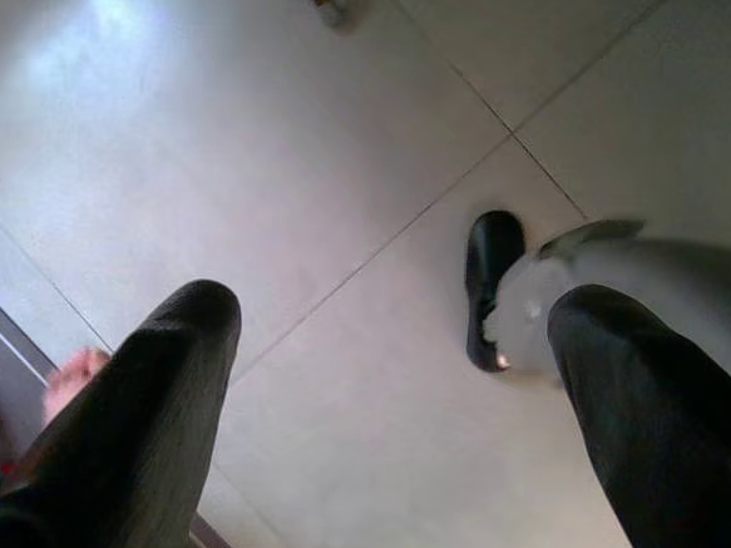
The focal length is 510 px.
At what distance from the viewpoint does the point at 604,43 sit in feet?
1.853

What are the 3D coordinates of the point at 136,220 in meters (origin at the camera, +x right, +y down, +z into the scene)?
(-0.294, -0.069, 0.652)

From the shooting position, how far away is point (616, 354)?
0.079 metres

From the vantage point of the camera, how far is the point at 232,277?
2.104 ft

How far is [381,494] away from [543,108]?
1.662ft

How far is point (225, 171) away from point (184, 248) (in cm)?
11.2

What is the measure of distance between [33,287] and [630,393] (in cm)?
75.8

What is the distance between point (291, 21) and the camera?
597 millimetres

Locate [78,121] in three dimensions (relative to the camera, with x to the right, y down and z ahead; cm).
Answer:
(-36.6, -19.5, 64.7)

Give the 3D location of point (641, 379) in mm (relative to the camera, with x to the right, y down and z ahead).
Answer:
(39, 15, 72)

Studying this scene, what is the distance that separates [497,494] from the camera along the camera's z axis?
0.620m

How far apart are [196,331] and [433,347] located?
55.0 cm

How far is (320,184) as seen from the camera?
2.045ft

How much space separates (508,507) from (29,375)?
2.030 feet

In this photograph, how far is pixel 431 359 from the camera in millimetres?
616

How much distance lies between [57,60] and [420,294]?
0.543 meters

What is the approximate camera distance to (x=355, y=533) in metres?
0.657

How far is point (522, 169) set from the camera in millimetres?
581
